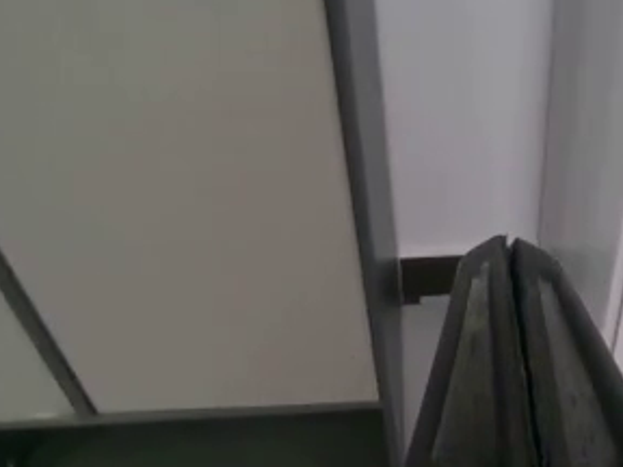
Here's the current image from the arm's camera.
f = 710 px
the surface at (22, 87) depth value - 321 millimeters
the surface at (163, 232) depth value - 358 millimeters
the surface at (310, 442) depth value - 506 millimeters
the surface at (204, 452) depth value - 519 millimeters
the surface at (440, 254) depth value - 593 millimeters
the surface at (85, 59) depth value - 310 millimeters
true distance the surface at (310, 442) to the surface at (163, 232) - 220 millimeters
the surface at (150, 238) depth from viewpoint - 361 millimeters
